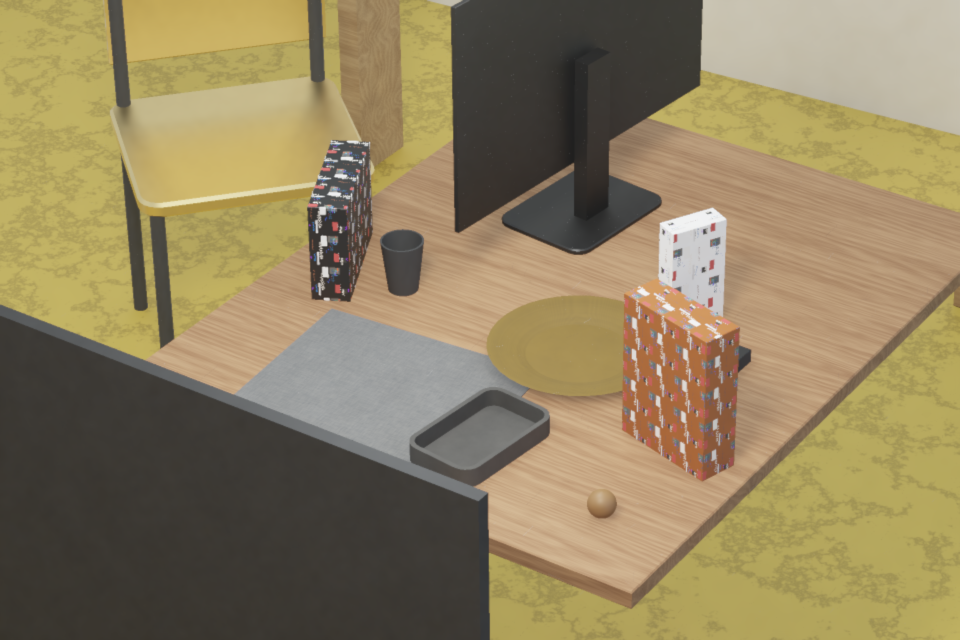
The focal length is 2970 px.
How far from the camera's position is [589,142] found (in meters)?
4.517

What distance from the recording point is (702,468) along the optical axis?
157.59 inches

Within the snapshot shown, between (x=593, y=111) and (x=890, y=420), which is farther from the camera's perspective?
(x=890, y=420)

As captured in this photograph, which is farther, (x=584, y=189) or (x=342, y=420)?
(x=584, y=189)

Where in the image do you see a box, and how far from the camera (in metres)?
(340, 220), 4.339 metres

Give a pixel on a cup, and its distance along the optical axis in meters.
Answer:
[402, 260], 4.381 meters

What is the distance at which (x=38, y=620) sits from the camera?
155.87 inches

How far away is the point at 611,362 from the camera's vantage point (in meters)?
4.257

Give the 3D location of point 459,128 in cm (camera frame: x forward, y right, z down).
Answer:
(428.8, -3.0, -27.7)

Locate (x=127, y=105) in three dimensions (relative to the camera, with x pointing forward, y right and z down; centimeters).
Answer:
(567.5, -67.4, -41.0)

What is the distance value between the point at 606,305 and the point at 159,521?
920mm

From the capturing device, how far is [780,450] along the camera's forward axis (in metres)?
4.085

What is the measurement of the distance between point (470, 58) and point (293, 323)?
47.5 cm

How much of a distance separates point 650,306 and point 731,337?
4.79 inches

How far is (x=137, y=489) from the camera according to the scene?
3.707 metres

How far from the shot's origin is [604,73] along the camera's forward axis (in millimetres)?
4484

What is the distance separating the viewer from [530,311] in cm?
435.4

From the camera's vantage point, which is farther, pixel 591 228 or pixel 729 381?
pixel 591 228

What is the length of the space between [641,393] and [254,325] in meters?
0.639
